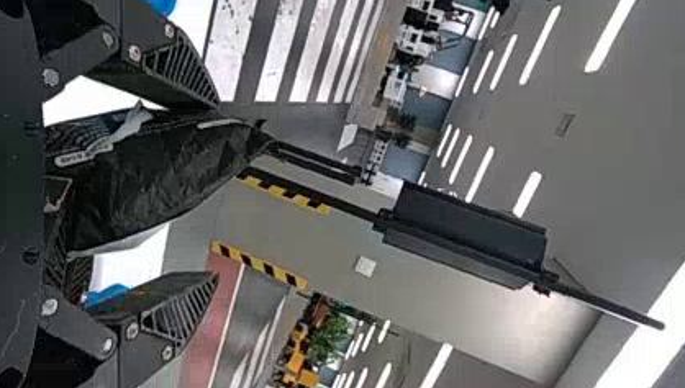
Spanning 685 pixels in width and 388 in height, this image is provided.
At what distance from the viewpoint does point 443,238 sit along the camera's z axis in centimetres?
161.4

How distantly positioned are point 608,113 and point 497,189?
214.6 cm

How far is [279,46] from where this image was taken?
255.8 centimetres

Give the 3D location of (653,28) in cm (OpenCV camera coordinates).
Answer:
(258.2, -138.0, 292.9)

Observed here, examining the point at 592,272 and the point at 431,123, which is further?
the point at 431,123

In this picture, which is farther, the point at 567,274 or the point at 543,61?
the point at 543,61

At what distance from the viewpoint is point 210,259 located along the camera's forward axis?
2837 millimetres

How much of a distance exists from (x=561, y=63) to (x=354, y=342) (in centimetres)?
867.1

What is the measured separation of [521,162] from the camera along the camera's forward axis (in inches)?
181.30

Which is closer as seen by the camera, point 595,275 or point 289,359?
point 595,275

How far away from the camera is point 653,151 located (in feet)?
7.870

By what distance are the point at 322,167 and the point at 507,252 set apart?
1.300m

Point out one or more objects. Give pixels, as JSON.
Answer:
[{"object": "package", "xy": [169, 182]}]

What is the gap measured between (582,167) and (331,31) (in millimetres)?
2729

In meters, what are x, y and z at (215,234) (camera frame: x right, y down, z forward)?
(-0.948, 0.306, 2.642)

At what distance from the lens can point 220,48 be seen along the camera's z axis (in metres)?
1.875

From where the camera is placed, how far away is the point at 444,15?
30.315ft

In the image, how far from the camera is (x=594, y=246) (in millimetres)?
2607
